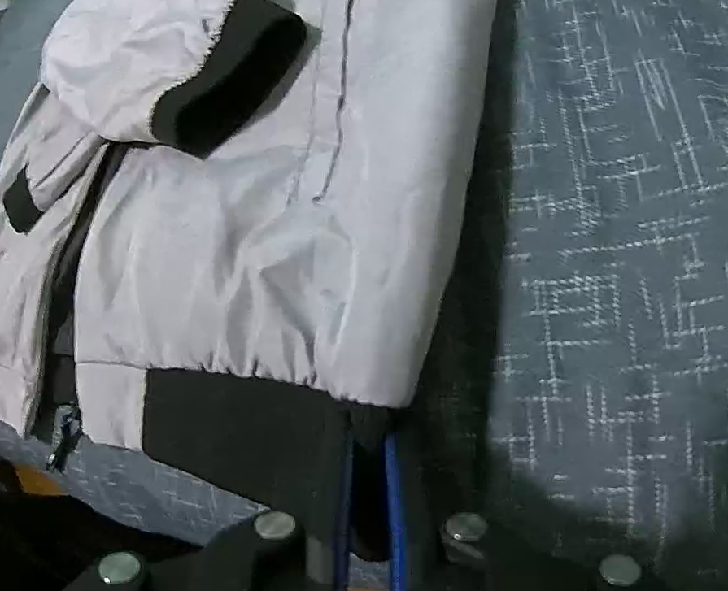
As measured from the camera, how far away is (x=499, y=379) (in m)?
0.139

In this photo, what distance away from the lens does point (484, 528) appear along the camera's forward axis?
0.076 m

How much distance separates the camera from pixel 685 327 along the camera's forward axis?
0.376 ft

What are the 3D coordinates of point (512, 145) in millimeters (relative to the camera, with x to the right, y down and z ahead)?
(50, -50, 157)

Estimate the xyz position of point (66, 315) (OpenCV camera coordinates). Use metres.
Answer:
(-0.193, 0.013, 0.283)

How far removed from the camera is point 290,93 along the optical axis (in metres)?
0.226

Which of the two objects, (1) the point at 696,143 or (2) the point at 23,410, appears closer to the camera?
(1) the point at 696,143

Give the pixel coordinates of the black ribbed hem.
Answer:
(237, 410)

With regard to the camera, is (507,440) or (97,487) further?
(97,487)

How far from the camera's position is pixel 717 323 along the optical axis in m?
0.110

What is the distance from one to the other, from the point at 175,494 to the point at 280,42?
225 mm

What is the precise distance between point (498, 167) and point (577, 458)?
9.5cm

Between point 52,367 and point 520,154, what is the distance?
0.303 meters

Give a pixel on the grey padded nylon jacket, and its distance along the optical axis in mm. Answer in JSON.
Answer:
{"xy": [246, 167], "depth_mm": 212}

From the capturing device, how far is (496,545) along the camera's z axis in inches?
2.82

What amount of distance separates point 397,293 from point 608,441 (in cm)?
6.9

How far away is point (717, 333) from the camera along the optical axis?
10.9 cm

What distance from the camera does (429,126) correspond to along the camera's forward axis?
143mm

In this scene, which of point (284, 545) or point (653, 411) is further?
point (653, 411)
